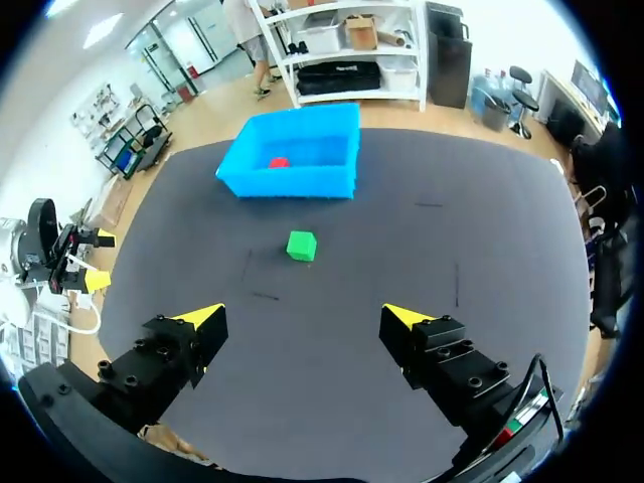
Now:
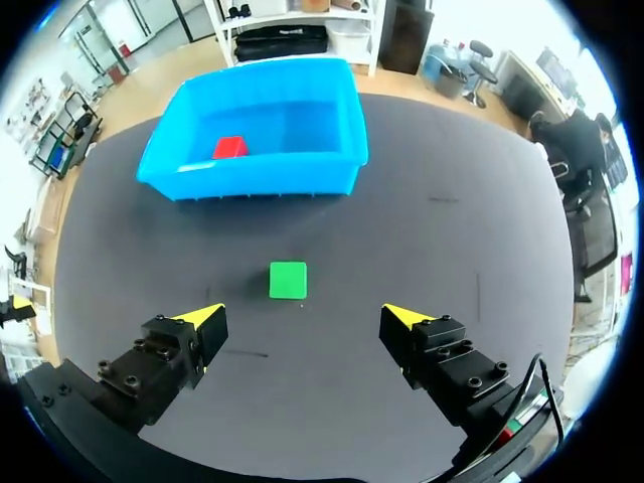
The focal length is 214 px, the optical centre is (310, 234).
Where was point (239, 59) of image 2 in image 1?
[301, 93]
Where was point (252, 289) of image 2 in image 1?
[278, 252]
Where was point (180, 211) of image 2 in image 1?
[241, 203]
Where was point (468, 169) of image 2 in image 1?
[459, 182]
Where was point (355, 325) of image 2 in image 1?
[342, 285]
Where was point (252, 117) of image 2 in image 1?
[297, 146]
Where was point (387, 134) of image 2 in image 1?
[391, 158]
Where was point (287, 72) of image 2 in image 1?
[319, 115]
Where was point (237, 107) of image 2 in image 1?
[288, 138]
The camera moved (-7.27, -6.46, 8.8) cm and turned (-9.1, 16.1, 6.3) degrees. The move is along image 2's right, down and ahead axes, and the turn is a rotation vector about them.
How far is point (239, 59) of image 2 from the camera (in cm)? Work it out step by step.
Match in image 1: (301, 93)
Lens distortion: too large to triangulate
Depth ≈ 115.5 cm
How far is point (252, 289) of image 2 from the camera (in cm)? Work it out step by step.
Match in image 1: (278, 252)
Lens distortion: small
Corrected for the turn = (278, 252) rotated by (9.1, -16.1, -6.3) degrees = (213, 225)
Disparity in y = 225 - 289 = -64 px
Pixels from centre = 225 - 234 = -9 px
Depth = (focal length × move down - pixels from centre × move ahead) / disparity = (214 × (-6.46) - (-9) × 8.8) / (-64) = (-1382.44 - (-79.2)) / (-64) = -1303.24 / (-64) = 20.4 cm
